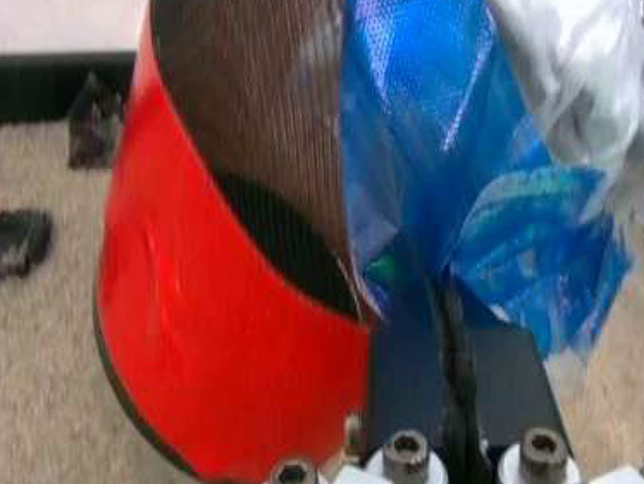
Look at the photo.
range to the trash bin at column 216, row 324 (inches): 10
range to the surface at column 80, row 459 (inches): 15
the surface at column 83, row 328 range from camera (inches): 17
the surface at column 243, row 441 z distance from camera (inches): 11
